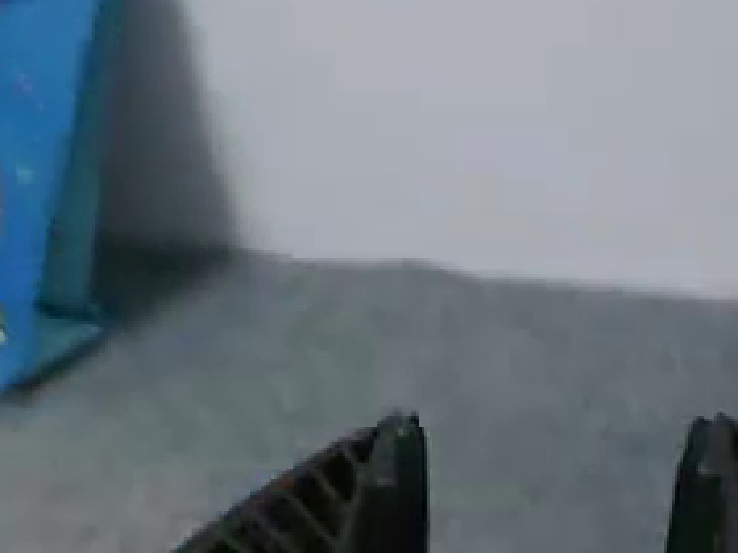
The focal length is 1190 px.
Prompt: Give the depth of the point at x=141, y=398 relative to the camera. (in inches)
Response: Roughly 21.6 in.

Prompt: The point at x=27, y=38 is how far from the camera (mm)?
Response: The camera is 574 mm from the point at x=27, y=38.

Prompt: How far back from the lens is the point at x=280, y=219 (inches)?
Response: Maybe 24.9 in.

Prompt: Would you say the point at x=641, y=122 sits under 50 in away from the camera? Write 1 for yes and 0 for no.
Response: 1

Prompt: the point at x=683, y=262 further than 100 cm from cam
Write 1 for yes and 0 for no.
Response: 0

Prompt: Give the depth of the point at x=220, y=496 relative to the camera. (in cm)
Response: It's roughly 47.6 cm from the lens.

